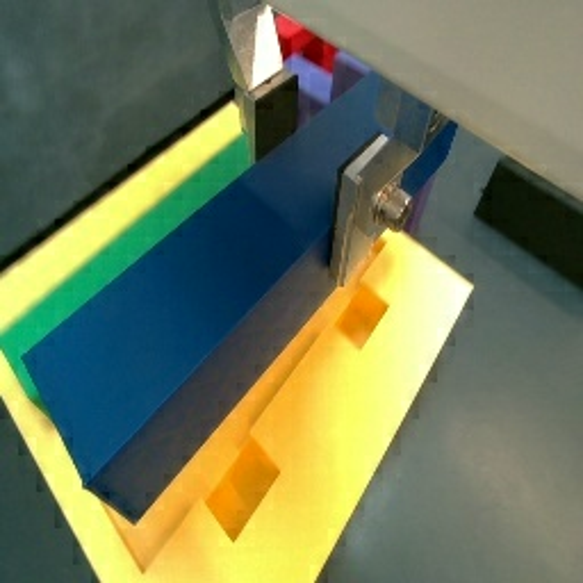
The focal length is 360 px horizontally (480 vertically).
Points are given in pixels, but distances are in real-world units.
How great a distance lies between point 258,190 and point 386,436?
4.66 inches

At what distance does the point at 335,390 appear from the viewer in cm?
19.7

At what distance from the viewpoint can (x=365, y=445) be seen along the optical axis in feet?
0.602

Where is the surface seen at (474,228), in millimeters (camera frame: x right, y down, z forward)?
(177, -46, 330)

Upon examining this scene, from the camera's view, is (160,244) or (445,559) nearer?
(160,244)

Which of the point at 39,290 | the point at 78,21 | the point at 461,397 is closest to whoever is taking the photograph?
the point at 39,290

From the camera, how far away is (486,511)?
22.1 centimetres

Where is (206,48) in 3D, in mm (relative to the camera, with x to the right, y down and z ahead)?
(-87, -204, 393)

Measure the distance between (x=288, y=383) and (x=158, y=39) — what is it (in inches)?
12.33

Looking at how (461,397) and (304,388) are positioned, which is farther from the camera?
(461,397)

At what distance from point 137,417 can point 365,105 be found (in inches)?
5.22

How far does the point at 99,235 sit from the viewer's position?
9.60 inches

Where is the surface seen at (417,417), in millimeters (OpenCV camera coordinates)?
(93, 65, 247)

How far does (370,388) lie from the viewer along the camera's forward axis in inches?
7.80

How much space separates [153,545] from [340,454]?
0.096m

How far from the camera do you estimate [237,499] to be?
19.4 cm

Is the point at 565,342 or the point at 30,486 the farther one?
the point at 565,342

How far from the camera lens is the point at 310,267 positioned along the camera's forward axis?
126 mm

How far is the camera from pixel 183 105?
380mm

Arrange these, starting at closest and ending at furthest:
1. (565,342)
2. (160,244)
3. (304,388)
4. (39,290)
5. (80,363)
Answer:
(80,363) → (160,244) → (304,388) → (39,290) → (565,342)

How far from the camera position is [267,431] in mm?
186

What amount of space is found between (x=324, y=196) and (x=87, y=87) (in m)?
0.300

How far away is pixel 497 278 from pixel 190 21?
0.362 metres
